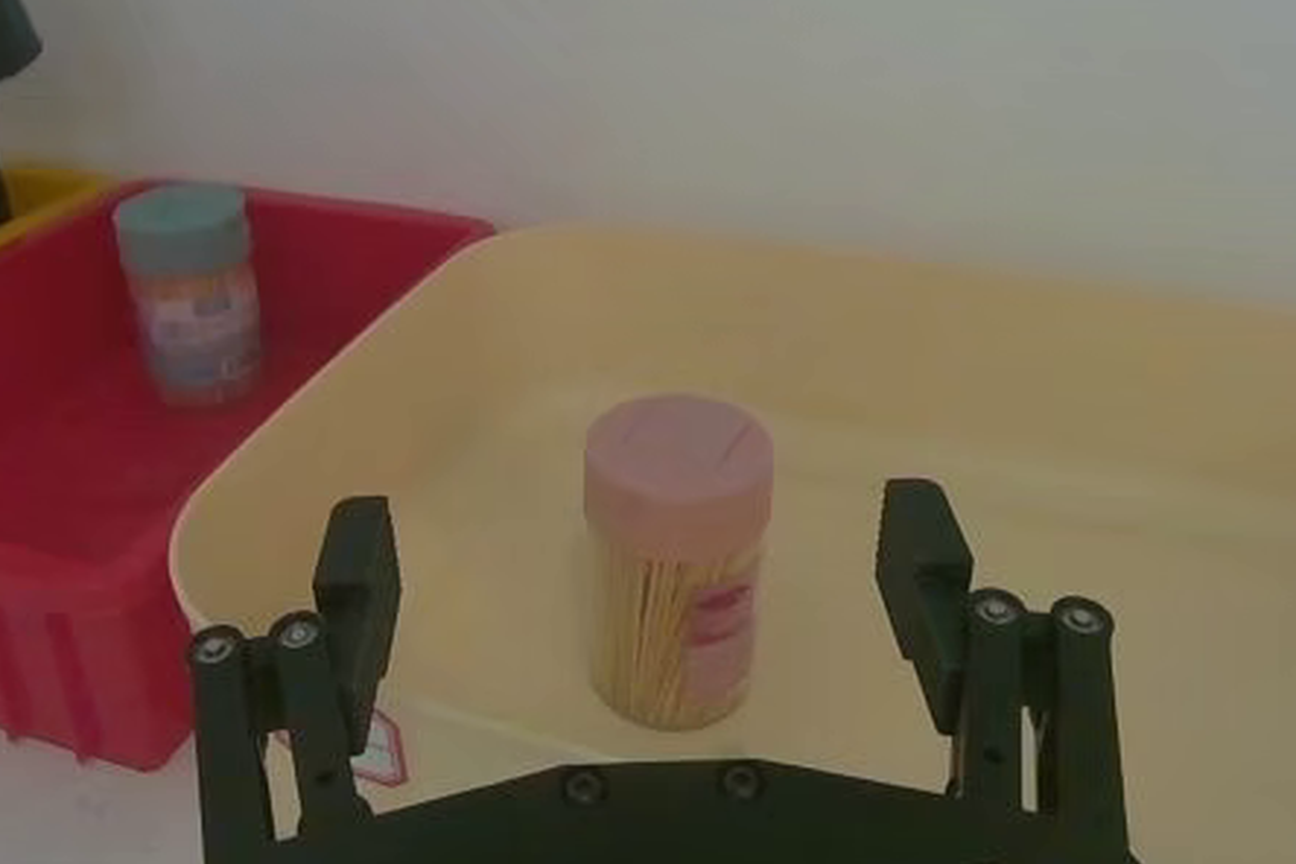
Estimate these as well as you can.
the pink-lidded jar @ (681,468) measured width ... 4 cm
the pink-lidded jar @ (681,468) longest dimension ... 9 cm
